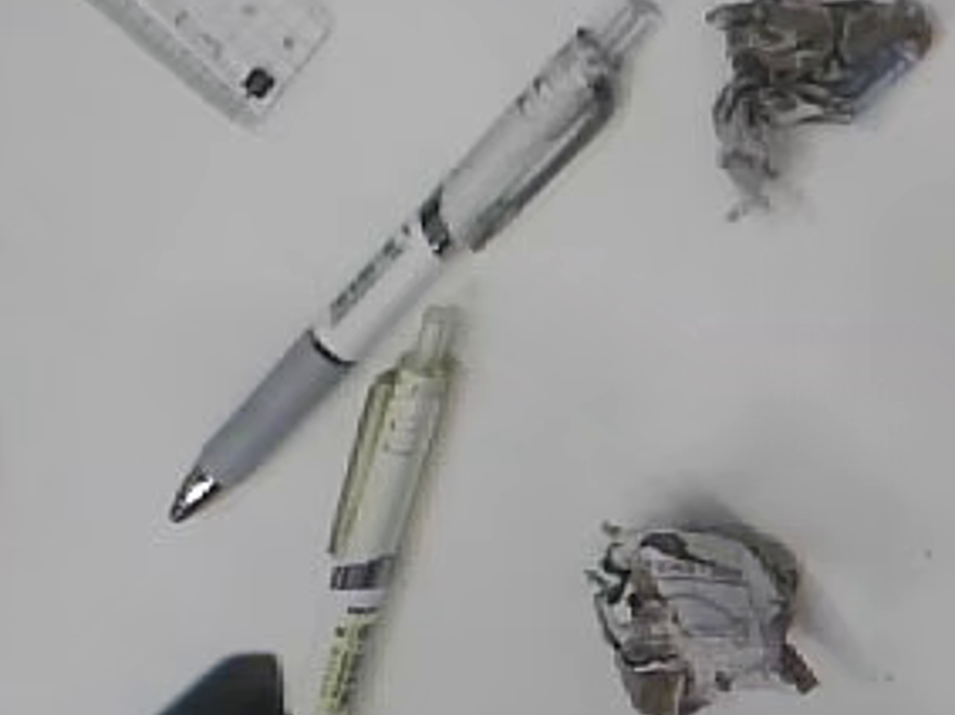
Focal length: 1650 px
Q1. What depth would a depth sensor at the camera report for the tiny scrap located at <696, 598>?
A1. About 307 mm.

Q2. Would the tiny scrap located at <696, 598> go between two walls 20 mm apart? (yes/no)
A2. No.

